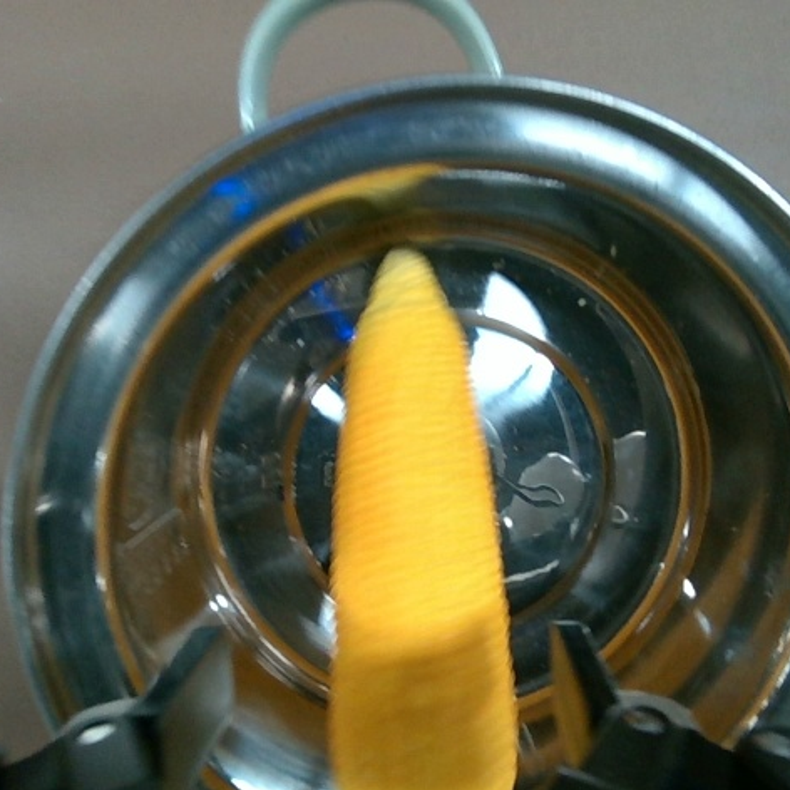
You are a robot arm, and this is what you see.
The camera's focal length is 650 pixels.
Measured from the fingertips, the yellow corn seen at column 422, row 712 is 0.02 m away.
